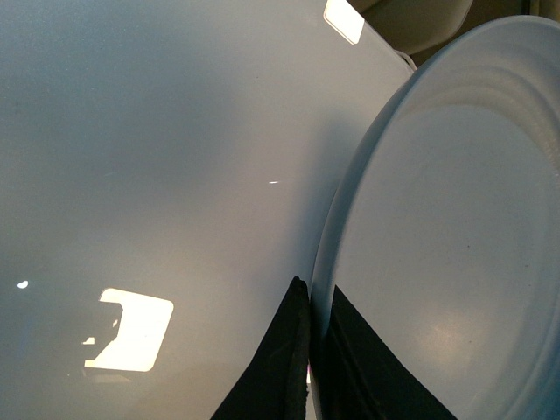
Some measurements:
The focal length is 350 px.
the plate located at (x=447, y=236) to the spot at (x=515, y=342) dist: 8.1 cm
camera-to-plate located at (x=447, y=236) distance: 13.9 cm
lens-to-spot at (x=18, y=189) distance: 27.7 cm
